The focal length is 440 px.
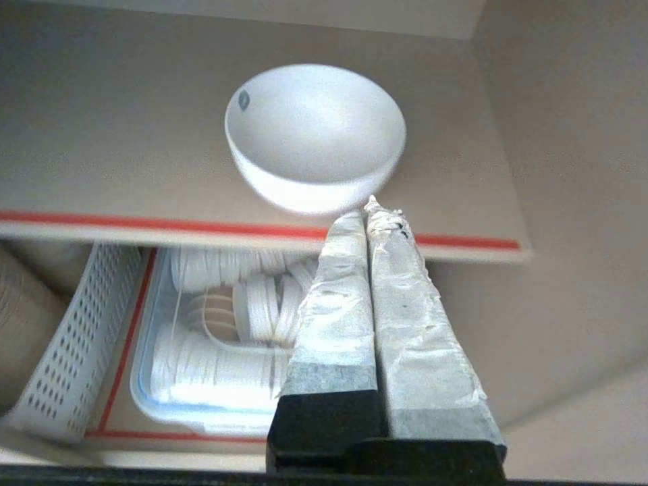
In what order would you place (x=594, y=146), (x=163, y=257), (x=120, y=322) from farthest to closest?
(x=120, y=322) > (x=163, y=257) > (x=594, y=146)

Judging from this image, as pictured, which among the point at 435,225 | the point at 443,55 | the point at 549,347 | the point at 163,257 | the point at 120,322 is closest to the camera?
the point at 549,347

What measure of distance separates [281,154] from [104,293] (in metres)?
0.40

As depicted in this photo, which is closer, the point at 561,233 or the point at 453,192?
the point at 561,233

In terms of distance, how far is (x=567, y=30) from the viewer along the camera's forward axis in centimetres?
26.4

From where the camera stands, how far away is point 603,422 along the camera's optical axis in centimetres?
21.5

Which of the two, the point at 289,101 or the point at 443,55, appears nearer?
the point at 289,101

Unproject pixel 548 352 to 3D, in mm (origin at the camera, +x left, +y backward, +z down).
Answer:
(-141, -269, 69)

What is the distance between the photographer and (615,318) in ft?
0.69

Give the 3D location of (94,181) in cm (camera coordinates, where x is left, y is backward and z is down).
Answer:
(17.5, -33.1, -4.7)

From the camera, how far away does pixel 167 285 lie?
51.5cm

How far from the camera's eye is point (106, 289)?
23.72 inches

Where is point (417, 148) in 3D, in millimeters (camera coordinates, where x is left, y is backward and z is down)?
(-81, -376, -82)

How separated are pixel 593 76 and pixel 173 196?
284 millimetres

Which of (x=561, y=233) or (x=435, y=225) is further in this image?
(x=435, y=225)

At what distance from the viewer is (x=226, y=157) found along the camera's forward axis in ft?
1.17

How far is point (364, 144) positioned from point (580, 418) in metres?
0.23

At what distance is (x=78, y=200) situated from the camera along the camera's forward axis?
31.9cm

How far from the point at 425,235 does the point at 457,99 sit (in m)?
0.17

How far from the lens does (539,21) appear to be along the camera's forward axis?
30.0cm

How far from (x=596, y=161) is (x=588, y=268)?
0.06m

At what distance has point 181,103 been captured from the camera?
15.30 inches

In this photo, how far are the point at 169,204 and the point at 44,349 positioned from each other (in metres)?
0.30
